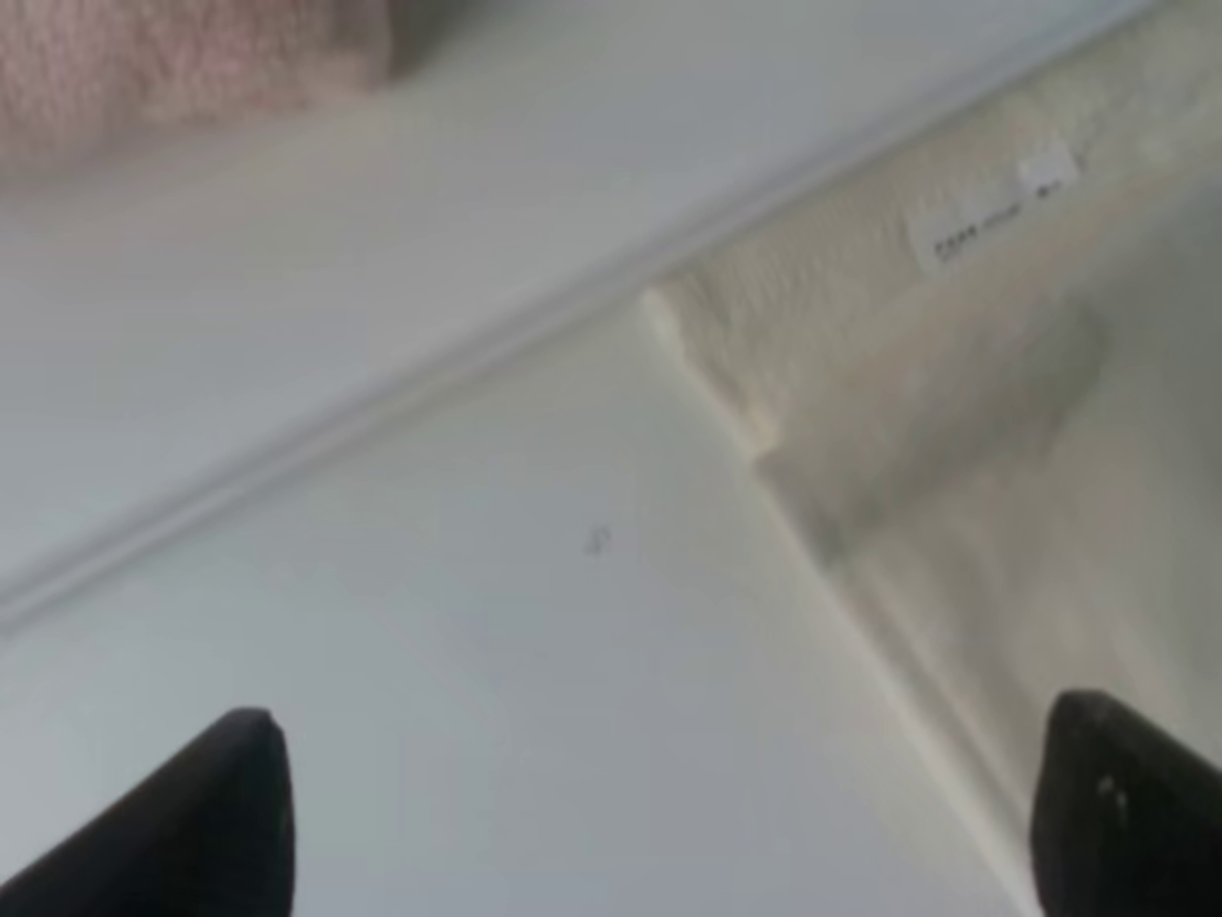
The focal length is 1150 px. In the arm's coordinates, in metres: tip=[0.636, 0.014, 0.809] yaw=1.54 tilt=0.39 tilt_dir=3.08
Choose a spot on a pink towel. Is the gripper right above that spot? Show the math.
Pink towel: pixel (153, 67)
Spot straight below the gripper: (637, 641)
Gap right in the picture ~ -0.062 m
Gap up in the picture ~ 0.081 m
Picture right, in the arm's axes = (cos(yaw), sin(yaw)) = (cos(1.54), sin(1.54)) = (0.031, 1.000)
Picture up, in the arm's axes = (-sin(yaw), cos(yaw)) = (-1.000, 0.031)
Move = gap right * picture right + gap up * picture up = -0.062 * (0.031, 1.000) + 0.081 * (-1.000, 0.031) = (-0.083, -0.059) m
Goal = tip + move = (0.636, 0.014) + (-0.083, -0.059) = (0.553, -0.045) m
Distance to move = sqrt((-0.083)**2 + (-0.059)**2) = 0.102 m
Lined up (within 0.02 m)? 0.102 >= 0.02, so no
